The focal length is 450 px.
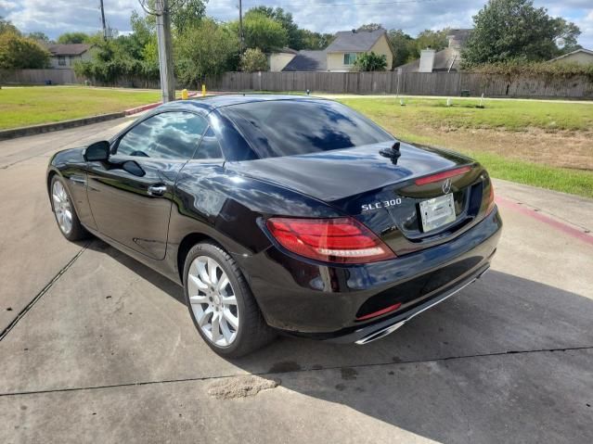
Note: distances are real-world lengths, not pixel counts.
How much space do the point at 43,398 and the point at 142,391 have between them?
53 cm

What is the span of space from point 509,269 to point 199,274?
9.25ft

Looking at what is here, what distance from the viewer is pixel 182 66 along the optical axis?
51295 mm

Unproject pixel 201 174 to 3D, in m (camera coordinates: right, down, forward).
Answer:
(-0.59, -0.29, 2.81)

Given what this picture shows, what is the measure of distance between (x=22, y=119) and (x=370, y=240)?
56.5ft

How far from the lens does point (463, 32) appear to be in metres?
70.5

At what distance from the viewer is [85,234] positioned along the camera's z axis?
470cm

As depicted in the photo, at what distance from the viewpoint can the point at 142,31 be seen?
66337 millimetres

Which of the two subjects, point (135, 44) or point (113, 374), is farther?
point (135, 44)

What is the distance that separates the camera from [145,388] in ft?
8.45

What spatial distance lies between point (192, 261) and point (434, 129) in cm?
1670

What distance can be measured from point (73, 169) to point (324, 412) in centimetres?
327

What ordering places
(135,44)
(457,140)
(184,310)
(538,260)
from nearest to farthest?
(184,310) < (538,260) < (457,140) < (135,44)

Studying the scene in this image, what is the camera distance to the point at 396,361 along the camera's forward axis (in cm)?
282

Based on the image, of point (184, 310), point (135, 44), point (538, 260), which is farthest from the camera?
point (135, 44)

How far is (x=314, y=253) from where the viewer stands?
7.30 ft

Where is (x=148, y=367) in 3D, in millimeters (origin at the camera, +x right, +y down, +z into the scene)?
(-905, 889, 2767)

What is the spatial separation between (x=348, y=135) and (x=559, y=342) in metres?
2.00

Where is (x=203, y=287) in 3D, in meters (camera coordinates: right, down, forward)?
(-0.58, 0.41, 2.84)

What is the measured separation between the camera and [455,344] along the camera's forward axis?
117 inches

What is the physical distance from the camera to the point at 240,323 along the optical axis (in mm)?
2586

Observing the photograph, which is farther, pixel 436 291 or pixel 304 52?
pixel 304 52

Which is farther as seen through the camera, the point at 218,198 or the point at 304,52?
the point at 304,52
